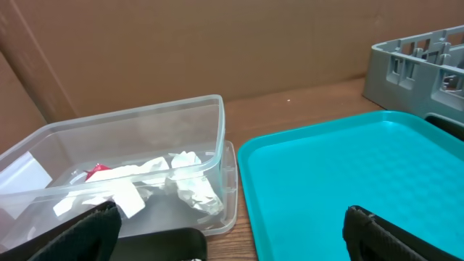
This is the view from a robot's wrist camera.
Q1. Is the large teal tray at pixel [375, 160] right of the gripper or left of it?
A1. The answer is right.

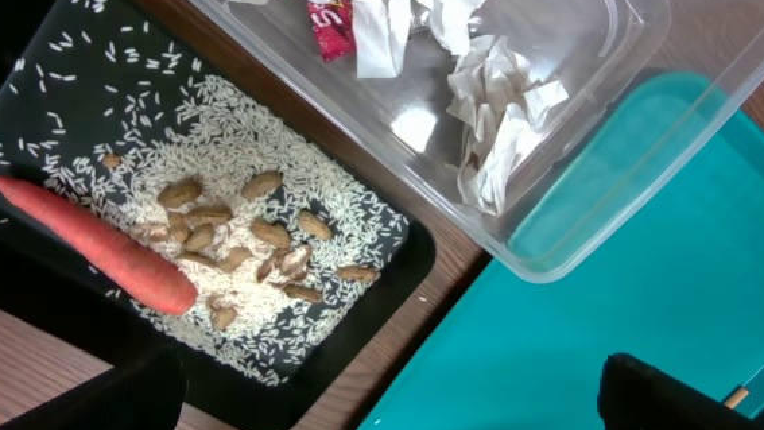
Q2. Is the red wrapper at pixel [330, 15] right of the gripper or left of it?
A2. The answer is left.

